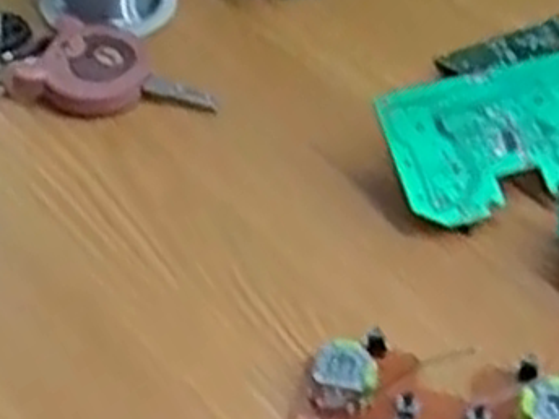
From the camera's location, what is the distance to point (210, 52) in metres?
0.50

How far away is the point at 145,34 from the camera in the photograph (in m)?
0.51

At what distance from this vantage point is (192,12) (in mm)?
529

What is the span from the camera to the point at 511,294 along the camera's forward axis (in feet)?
1.31

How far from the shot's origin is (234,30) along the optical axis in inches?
20.52

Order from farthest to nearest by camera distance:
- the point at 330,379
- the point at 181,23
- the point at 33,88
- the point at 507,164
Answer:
the point at 181,23
the point at 33,88
the point at 507,164
the point at 330,379

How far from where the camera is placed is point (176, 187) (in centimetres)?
45.0

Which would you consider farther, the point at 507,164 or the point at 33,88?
the point at 33,88

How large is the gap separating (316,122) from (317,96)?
0.02 metres

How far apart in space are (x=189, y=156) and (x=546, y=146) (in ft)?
0.47

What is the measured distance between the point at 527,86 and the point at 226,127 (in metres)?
0.12

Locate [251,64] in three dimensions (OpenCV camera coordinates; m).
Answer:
(-0.013, -0.065, 0.501)

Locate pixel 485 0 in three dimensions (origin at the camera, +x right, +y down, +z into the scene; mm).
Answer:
(99, -101, 539)

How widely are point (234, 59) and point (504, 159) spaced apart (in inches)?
5.45

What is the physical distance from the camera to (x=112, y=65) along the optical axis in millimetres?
471

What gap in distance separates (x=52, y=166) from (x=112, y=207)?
0.03 metres

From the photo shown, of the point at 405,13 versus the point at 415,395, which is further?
the point at 405,13

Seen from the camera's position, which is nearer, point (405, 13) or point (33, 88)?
point (33, 88)

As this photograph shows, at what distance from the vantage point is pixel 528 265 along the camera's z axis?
1.346 ft

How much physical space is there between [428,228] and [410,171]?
0.073ft

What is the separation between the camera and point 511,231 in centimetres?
42.1

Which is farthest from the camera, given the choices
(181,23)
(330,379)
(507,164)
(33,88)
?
(181,23)

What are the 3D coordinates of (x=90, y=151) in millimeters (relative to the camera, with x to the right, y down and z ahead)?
(-78, -24, 459)
